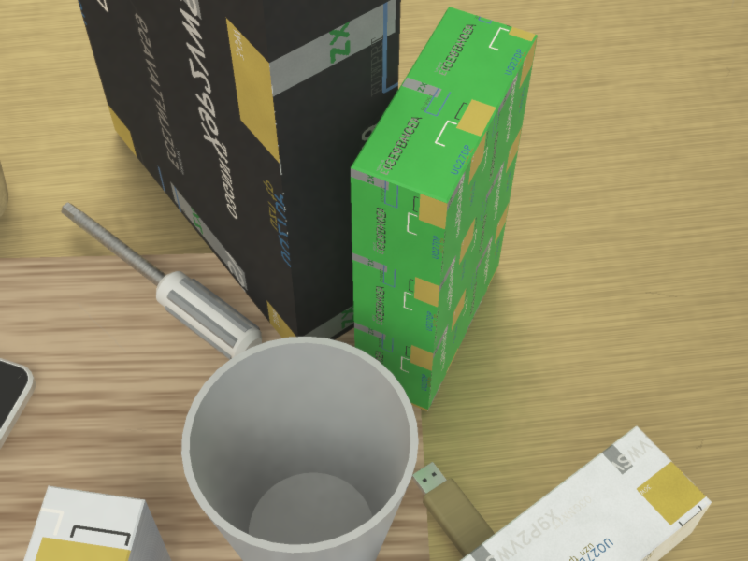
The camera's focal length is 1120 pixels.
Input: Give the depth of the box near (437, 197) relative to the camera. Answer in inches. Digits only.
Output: 16.1
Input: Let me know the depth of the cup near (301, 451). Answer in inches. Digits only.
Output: 20.2
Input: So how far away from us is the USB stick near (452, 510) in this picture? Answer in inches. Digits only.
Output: 20.1
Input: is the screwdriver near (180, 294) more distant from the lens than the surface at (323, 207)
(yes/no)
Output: yes
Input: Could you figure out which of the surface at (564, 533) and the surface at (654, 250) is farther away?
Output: surface at (654, 250)
